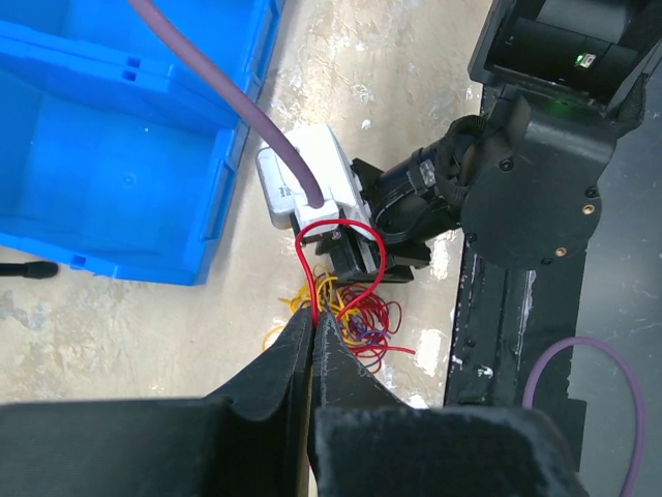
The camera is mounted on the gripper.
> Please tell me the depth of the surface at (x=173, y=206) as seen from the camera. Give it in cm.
40.3
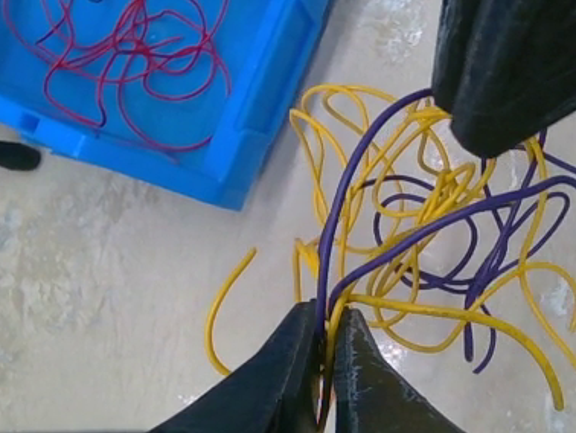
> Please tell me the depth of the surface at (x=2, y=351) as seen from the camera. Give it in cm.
40.8
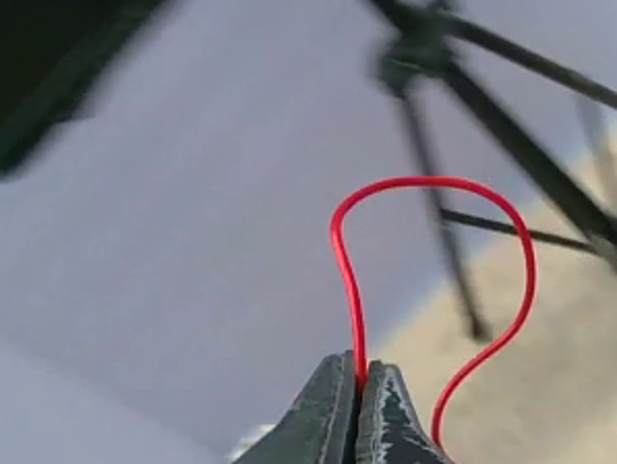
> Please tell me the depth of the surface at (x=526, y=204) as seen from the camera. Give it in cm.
76.9
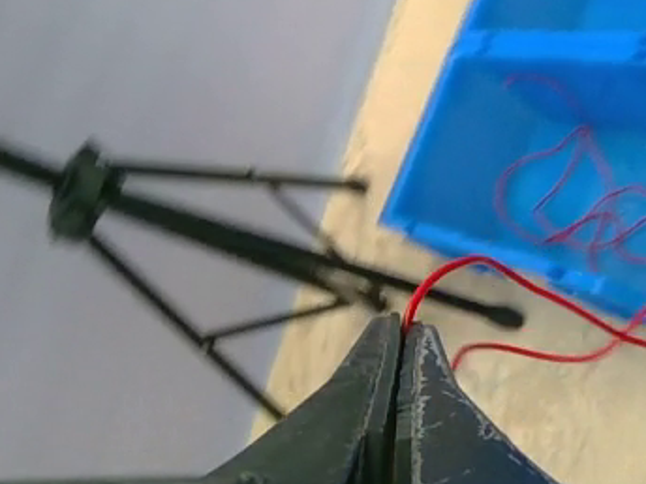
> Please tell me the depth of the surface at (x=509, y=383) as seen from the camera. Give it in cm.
54.3
